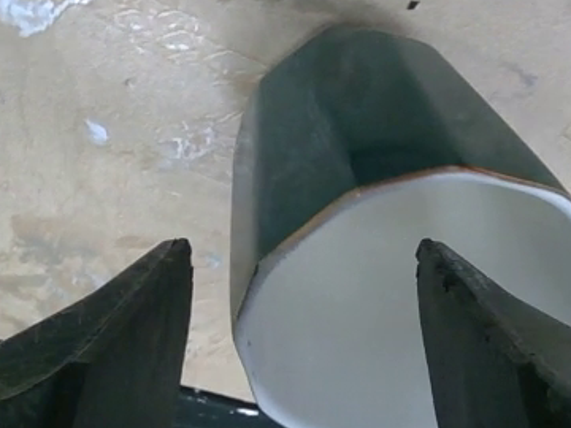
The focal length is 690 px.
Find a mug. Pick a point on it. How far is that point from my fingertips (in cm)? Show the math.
Where the fingertips would meet: at (300, 294), depth ≈ 14.8 cm
Mug: at (383, 162), depth ≈ 13.8 cm
Ahead = object depth - fingertip depth = 13.8 - 14.8 = -1.0 cm
Right of the fingertips ≈ 1.7 cm
Down from the fingertips ≈ -2.8 cm
Straight-line distance = √(ahead² + right² + down²) = √((-1.0)² + 1.7² + (-2.8)²) = 3.4 cm
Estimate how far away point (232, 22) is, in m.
0.22
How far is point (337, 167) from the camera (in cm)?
14.2
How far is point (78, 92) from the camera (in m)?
0.23
